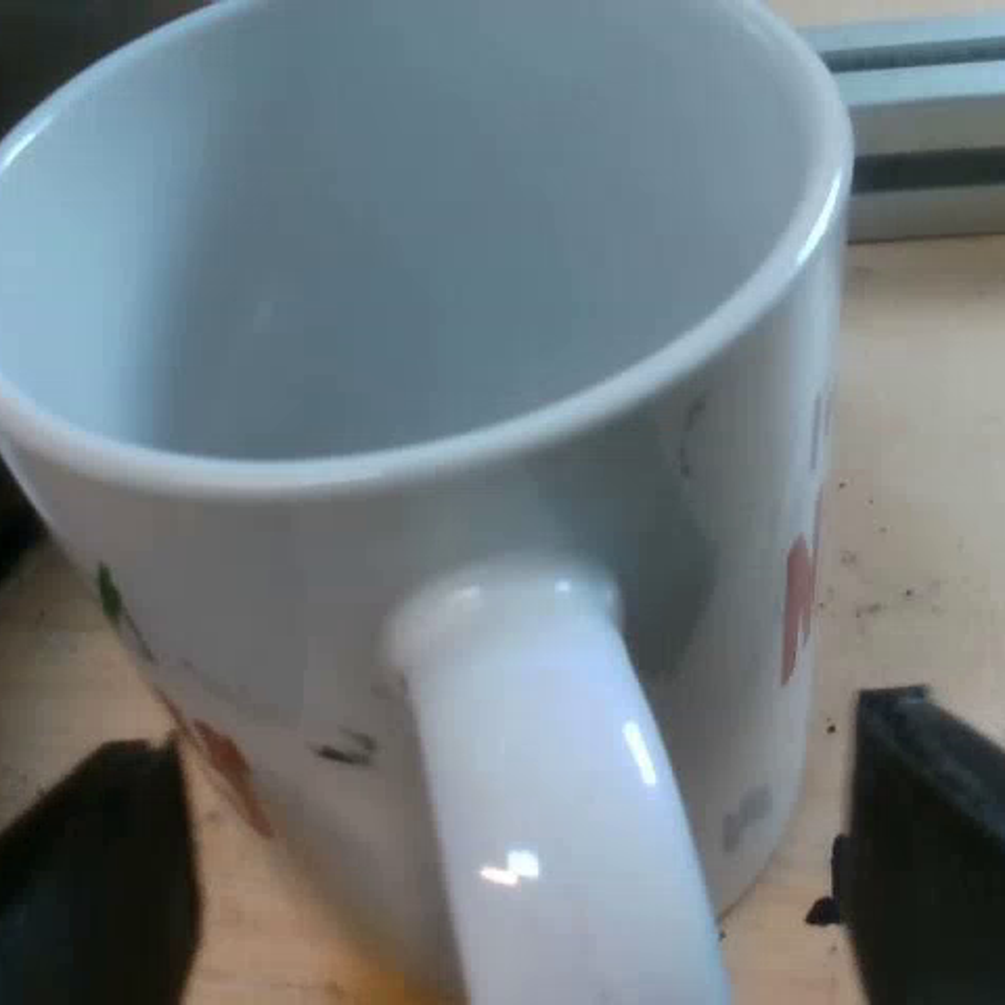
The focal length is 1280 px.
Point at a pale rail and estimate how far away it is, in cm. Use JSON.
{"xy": [997, 126], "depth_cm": 23.4}
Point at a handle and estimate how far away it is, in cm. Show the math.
Pixel: (534, 796)
Opposite edges: (437, 824), (671, 769)
Apparent span = sqrt((671 - 437)^2 + (824 - 769)^2) = 240 px
Physical span: about 1.7 cm
Distance from the camera = focal length * physical span / apparent span = 1280 * 1.7 / 240 = 9.1 cm
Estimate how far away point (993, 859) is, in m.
0.086
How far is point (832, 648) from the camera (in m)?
0.189
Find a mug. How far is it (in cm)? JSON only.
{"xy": [388, 315], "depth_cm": 17.1}
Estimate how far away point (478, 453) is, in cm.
9.3
